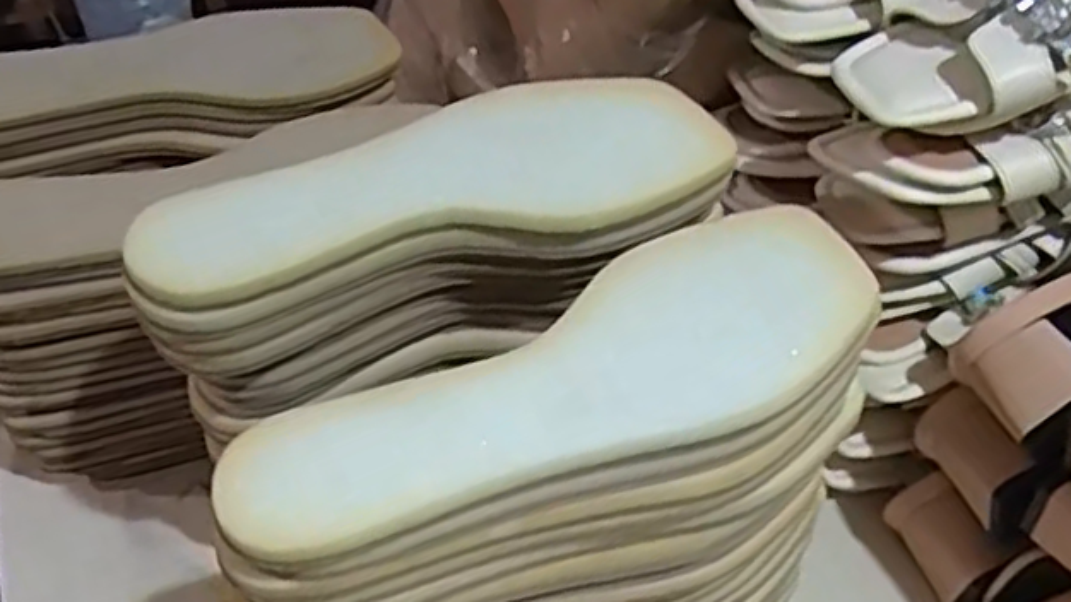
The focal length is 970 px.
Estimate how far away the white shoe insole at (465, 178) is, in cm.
38.8
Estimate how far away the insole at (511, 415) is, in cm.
32.8
